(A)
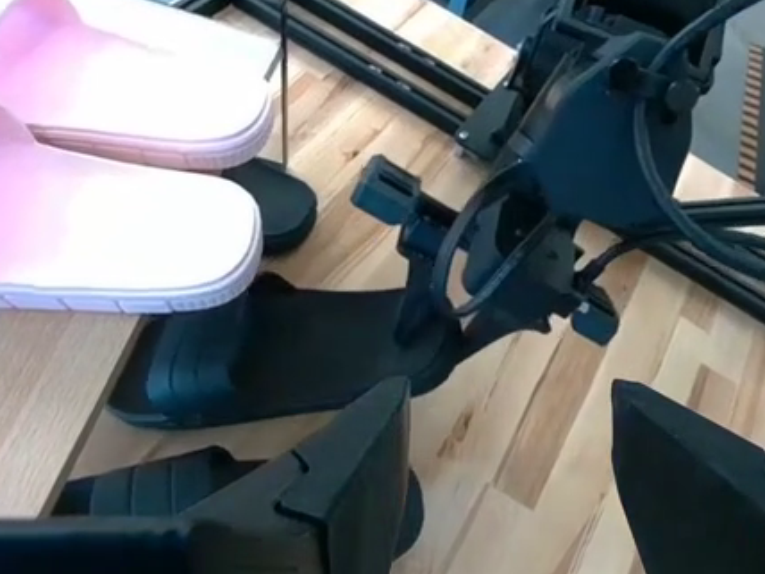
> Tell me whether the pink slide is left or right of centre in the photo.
left
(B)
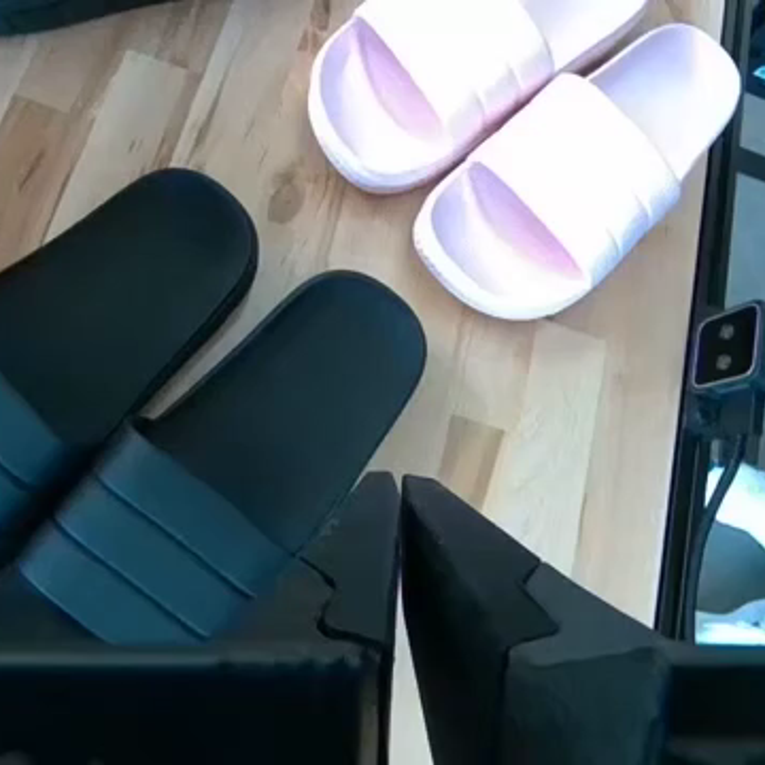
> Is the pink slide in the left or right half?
right
